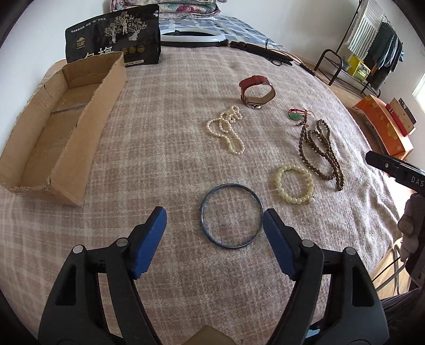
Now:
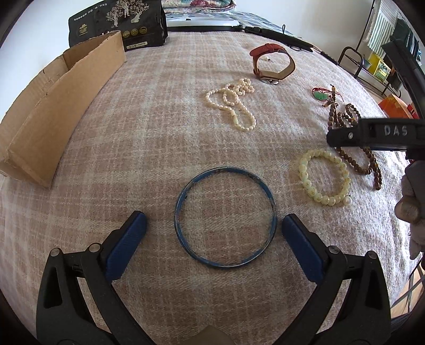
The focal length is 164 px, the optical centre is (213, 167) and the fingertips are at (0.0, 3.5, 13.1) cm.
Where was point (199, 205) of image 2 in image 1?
[213, 208]
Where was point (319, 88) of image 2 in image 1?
[294, 109]
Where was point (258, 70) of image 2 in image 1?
[244, 98]
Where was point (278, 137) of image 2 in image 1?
[260, 157]
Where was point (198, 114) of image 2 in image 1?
[203, 142]
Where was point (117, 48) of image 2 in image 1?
[121, 72]
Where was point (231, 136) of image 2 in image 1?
[228, 159]
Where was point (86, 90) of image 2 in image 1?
[102, 115]
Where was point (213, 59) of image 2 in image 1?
[206, 83]
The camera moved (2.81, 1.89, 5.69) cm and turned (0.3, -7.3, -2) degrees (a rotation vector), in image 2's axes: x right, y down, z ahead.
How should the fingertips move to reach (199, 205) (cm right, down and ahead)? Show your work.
Match in image 1: (213, 208)
Lens distortion: small
With the camera's turn undone = (213, 208) rotated by (-0.3, 7.3, 2) degrees = (233, 210)
Disparity in x = 233 - 199 = 34 px
Pixels from centre = 233 - 213 = 20 px
Depth = (focal length * move right - pixels from centre * move ahead) / disparity = (164 * 2.81 - 20 * 5.69) / 34 = (460.84 - 113.8) / 34 = 347.04 / 34 = 10.2 cm
Right of the camera = (x - centre x) * depth / focal length = (199 - 213) * 10.2 / 164 = -0.9 cm
Down from the camera = (y - centre y) * depth / focal length = (205 - 167) * 10.2 / 164 = 2.4 cm
Offset = (right, down, depth) - fingertips = (-0.9, 2.4, 10.2) - (0.0, 3.5, 13.1) = (-0.9, -1.1, -2.9) cm
Would closing now pinch that exact spot? maybe
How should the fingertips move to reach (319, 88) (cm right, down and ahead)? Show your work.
Match in image 1: (294, 109)
Lens distortion: too large to triangulate
Depth by eye ~ 19.2 cm
Right of the camera ~ 16.3 cm
Down from the camera ~ -12.2 cm
Offset = (right, down, depth) - fingertips = (16.3, -12.2, 19.2) - (0.0, 3.5, 13.1) = (16.3, -15.7, 6.1) cm
Would closing now pinch that exact spot? no
